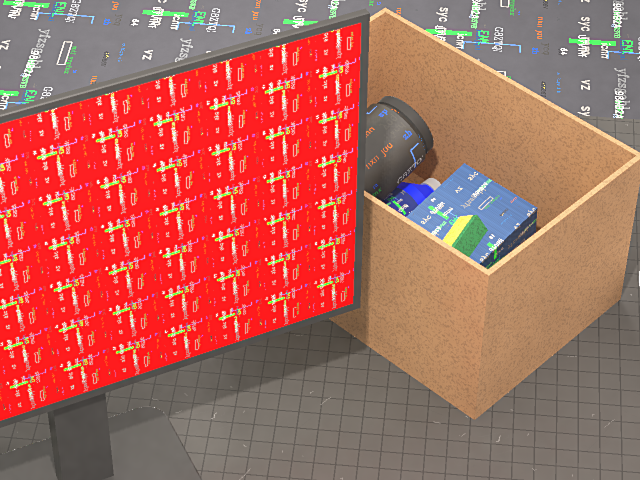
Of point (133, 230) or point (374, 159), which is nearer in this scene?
point (133, 230)

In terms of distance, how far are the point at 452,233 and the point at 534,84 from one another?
5.245 ft

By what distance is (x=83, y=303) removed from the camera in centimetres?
178.8

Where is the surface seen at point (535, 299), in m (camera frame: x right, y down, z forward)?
(0.230, 0.064, 2.021)

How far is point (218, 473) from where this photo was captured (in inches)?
78.84

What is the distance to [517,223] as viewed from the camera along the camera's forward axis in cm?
210.1

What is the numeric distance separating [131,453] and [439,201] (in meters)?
0.445

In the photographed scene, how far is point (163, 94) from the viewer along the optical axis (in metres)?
1.665

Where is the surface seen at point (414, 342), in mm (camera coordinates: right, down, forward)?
(103, 112, 2067)

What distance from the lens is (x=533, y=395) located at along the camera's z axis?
2087 millimetres

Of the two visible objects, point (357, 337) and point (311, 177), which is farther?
point (357, 337)

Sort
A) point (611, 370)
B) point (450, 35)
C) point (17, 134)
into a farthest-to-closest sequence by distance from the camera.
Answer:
1. point (450, 35)
2. point (611, 370)
3. point (17, 134)

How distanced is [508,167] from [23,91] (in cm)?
161.1

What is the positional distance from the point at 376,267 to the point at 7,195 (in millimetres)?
516

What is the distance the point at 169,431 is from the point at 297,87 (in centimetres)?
47.9

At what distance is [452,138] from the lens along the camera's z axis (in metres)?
2.260

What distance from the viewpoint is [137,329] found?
6.049 ft

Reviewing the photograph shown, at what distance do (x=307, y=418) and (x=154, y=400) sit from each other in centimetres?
17.0

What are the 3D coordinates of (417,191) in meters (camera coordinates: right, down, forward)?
(0.115, -0.057, 2.231)

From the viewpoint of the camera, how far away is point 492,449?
2030mm

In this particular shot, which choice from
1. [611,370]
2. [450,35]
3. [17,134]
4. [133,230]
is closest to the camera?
[17,134]

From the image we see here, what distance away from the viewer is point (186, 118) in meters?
1.695
